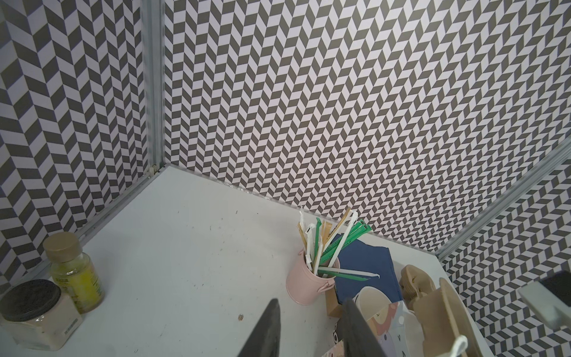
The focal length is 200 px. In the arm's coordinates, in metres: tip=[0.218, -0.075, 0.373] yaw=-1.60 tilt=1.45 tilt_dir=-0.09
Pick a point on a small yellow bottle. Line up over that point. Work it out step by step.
Small yellow bottle: pixel (74, 274)
Where the gripper would land: below the image
Offset right in the image ≈ -0.227 m
Offset up in the image ≈ 0.118 m
Image right, in the arm's axes = (cos(yaw), sin(yaw)) = (cos(-1.60), sin(-1.60)) = (-0.029, -1.000)
Image up, in the arm's axes = (-sin(yaw), cos(yaw)) = (1.000, -0.029)
Move = offset right · image right + offset up · image up = -0.227 · (-0.029, -1.000) + 0.118 · (1.000, -0.029) = (0.125, 0.224) m
Target = tip + move = (0.218, -0.075) + (0.125, 0.224) = (0.343, 0.149) m
Length of the move = √(0.125² + 0.224²) = 0.257 m
Already lined up (within 0.02 m)? 0.257 ≥ 0.02, so no
